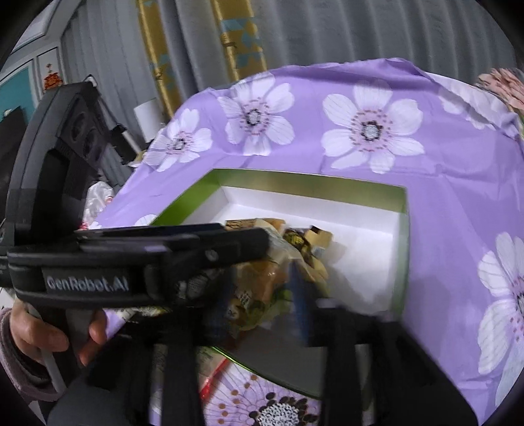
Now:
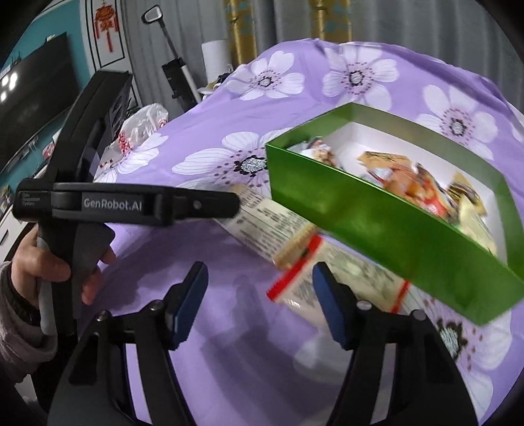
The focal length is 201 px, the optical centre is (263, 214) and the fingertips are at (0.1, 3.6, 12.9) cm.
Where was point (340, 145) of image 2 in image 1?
[218, 211]
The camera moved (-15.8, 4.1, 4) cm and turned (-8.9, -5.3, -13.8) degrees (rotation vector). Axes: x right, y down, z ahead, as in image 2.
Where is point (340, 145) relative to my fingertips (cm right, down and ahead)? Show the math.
Match in image 1: (218, 211)
Lens distortion: too large to triangulate
Estimated depth ≈ 27.5 cm
Right of the camera ≈ 11.6 cm
Down from the camera ≈ -10.4 cm
From the fingertips = (right, down, depth) - fingertips = (11.6, -10.4, 27.5) - (0.1, 3.6, 12.9) = (11.5, -14.0, 14.6) cm
Between the fingers? no
